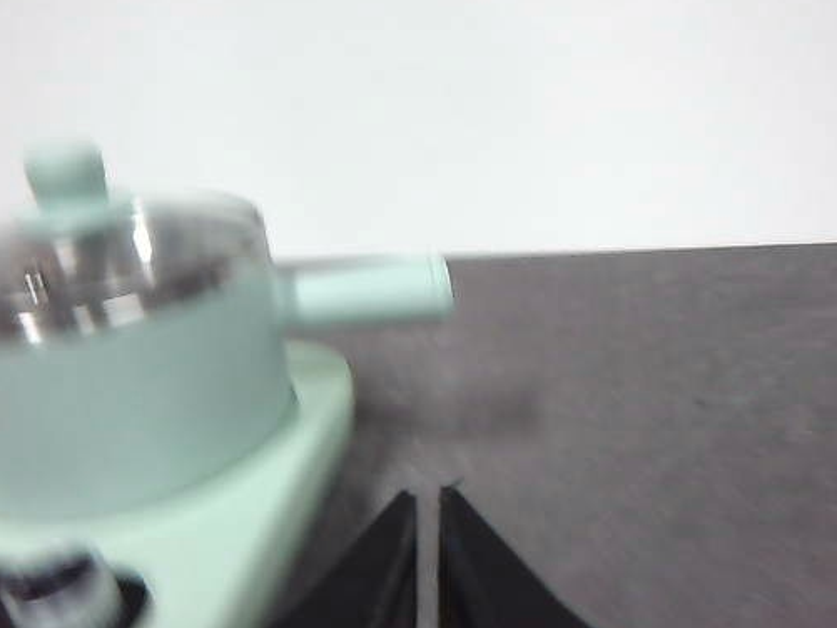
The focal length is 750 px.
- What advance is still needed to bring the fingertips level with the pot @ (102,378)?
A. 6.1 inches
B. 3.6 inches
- A
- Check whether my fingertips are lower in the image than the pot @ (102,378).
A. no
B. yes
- B
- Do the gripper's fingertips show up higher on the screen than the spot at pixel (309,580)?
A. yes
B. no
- A
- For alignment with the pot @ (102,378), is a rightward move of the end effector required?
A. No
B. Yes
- A
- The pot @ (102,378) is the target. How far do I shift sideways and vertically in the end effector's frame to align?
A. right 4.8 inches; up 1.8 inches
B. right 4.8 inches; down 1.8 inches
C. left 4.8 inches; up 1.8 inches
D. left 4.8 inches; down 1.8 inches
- D
